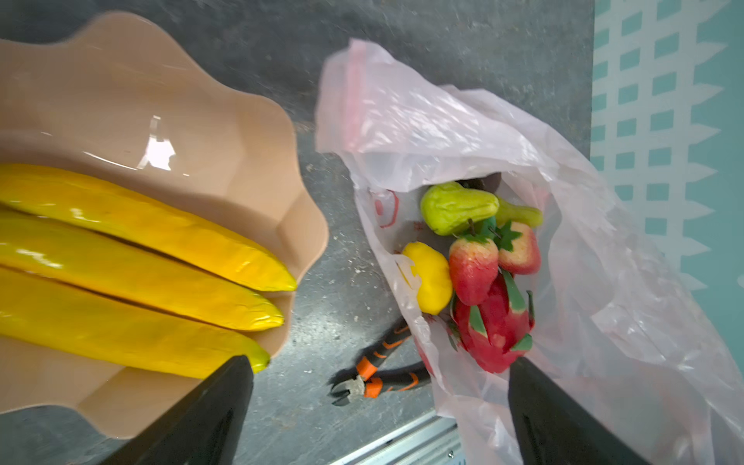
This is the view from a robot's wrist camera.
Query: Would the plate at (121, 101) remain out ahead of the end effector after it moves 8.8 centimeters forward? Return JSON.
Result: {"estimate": true}
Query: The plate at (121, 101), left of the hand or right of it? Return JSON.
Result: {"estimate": "left"}
